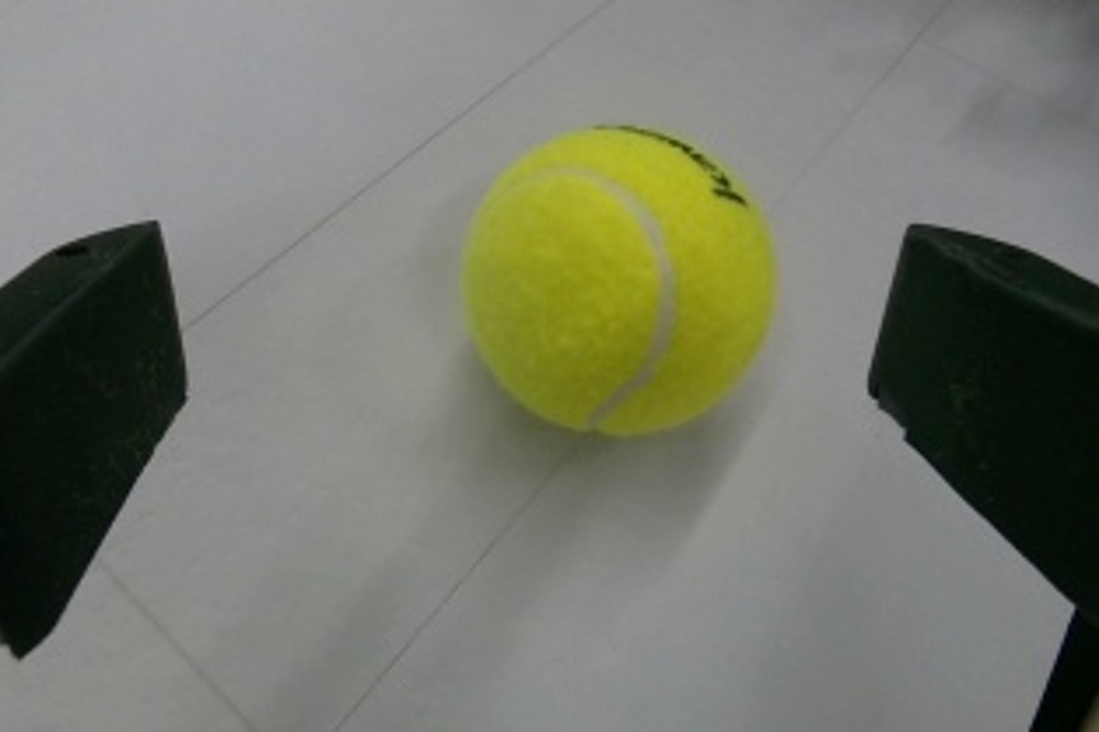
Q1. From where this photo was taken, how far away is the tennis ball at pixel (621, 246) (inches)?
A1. That's 5.4 inches.

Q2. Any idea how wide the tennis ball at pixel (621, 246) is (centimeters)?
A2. Approximately 6.1 centimeters.

